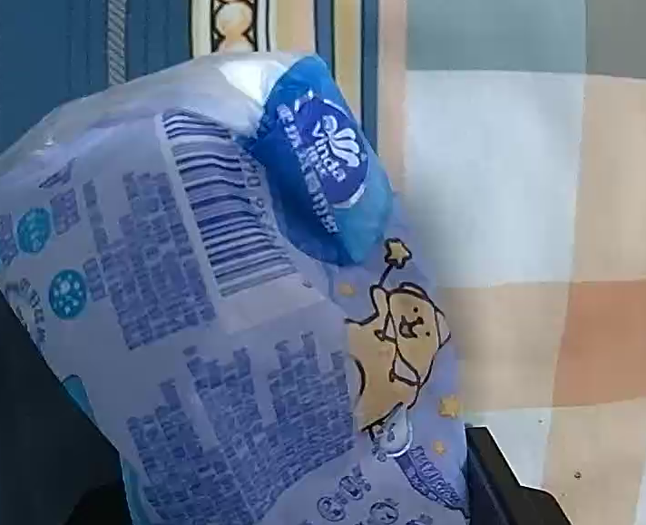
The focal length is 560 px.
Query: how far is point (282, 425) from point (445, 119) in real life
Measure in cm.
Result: 6.7 cm.
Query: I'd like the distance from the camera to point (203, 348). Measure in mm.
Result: 74 mm.
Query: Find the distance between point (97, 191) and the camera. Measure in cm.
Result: 7.0 cm.
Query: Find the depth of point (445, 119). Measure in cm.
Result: 10.8 cm.
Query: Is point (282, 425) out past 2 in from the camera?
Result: Yes.
